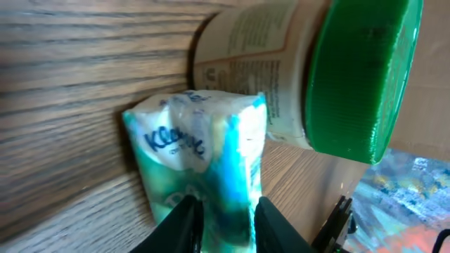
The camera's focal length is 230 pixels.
the green lid at (358, 70) left/right of gripper: right
range to the small Kleenex tissue pack at (200, 147) from gripper tips: 3.1 cm
Own-frame vertical gripper shift toward the green lid at (358, 70): up
the green lid at (358, 70) depth estimate: 6.6 cm
